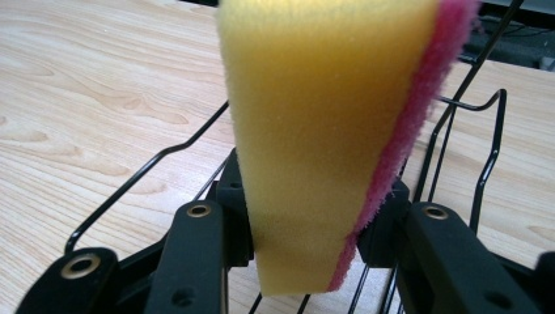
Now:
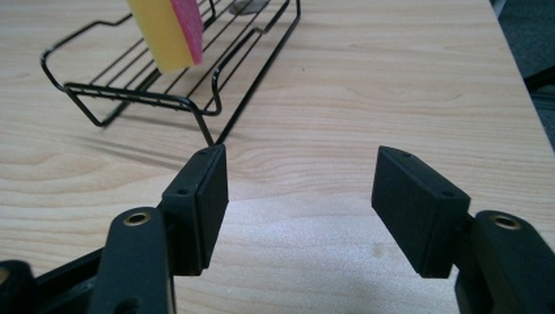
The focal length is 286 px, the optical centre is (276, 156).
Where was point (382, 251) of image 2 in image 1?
out of view
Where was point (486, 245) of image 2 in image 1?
on the gripper
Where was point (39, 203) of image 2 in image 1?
out of view
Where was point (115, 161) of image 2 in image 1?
out of view
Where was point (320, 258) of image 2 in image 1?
out of view
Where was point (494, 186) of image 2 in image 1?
out of view
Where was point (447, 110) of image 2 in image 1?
out of view
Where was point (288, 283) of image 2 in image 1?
out of view
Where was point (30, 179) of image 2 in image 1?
out of view
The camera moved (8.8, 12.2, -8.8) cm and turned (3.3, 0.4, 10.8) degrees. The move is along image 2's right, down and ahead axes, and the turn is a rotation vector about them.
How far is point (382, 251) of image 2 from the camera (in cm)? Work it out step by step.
In image 1: out of view, so can't triangulate
Depth ≈ 13.7 cm
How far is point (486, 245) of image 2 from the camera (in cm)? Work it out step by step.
In image 1: it moves with the camera, so can't triangulate
Depth ≈ 6.0 cm
